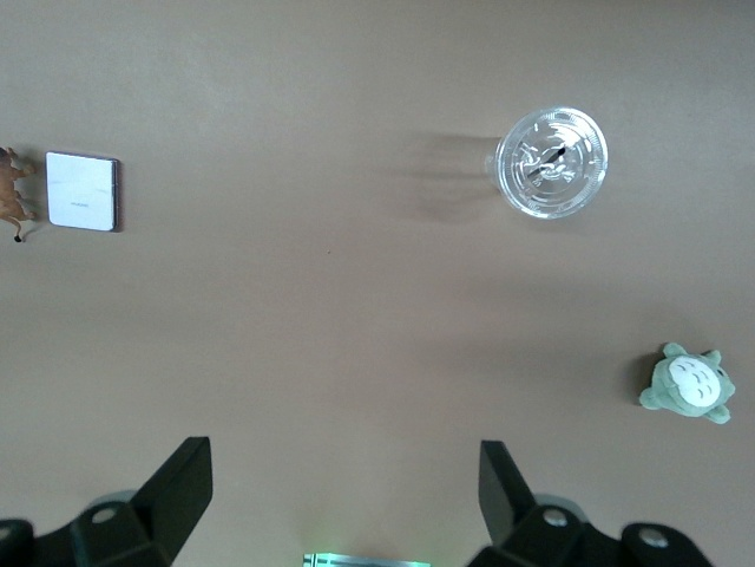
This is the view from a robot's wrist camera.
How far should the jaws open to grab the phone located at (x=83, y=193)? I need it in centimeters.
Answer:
8 cm
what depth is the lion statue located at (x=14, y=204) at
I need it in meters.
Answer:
0.53 m
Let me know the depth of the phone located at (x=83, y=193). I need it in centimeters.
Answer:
53 cm
